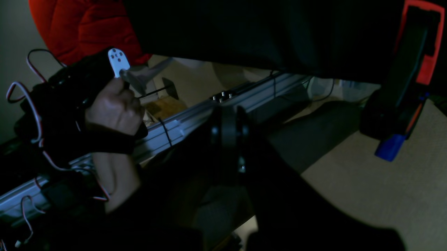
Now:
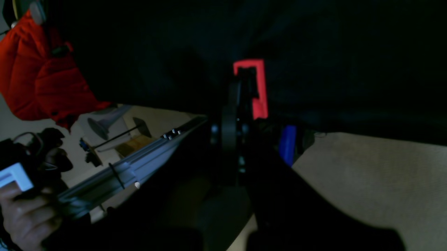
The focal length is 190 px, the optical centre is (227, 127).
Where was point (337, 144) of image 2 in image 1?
hidden
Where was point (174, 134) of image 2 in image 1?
[224, 97]
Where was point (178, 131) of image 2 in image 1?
[229, 95]
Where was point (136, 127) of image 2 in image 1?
[164, 87]
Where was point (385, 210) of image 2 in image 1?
[423, 209]
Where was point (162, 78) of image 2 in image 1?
[247, 24]
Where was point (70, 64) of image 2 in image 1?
[113, 11]
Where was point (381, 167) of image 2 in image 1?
[433, 164]
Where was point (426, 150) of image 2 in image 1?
out of view
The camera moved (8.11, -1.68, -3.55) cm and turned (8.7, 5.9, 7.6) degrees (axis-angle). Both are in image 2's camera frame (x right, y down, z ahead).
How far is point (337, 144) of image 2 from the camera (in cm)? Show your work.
Match in image 1: hidden, so can't triangulate
Depth ≈ 94.5 cm
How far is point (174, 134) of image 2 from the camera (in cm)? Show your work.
Match in image 1: (224, 97)
Lens distortion: small
With the camera's turn undone = (224, 97) rotated by (-8.7, -5.9, -7.6) degrees = (202, 128)
Parallax in x = 202 - 174 = 28 px
Pixels from centre = 202 - 227 = -25 px
Depth = (focal length × move right - pixels from centre × move ahead) / parallax = (190 × 8.11 - (-25) × (-3.55)) / 28 = (1540.9 - 88.75) / 28 = 1452.15 / 28 = 51.9 cm
